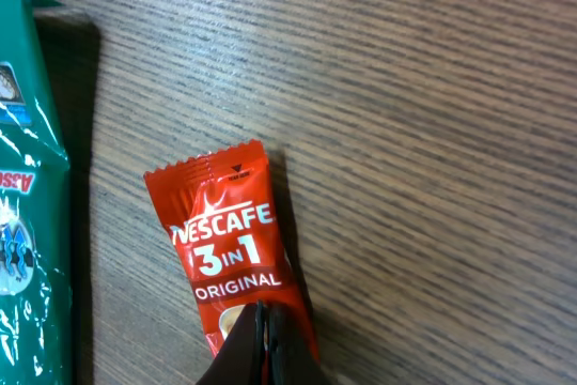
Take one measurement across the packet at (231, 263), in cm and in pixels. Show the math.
Real span ≈ 2.8 cm
Edges: (187, 276), (283, 249)
Span in the image = √((283 − 187)² + (276 − 249)²) = 100 px
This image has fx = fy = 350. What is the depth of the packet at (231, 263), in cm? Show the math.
Distance from the camera = focal length × real span / span in the image = 350 × 2.8 / 100 = 9.8 cm
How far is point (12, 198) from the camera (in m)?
0.12
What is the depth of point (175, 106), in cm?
10.6
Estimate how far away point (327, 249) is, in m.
0.09
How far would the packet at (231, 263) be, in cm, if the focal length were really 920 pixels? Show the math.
Distance from the camera = focal length × real span / span in the image = 920 × 2.8 / 100 = 25.8 cm
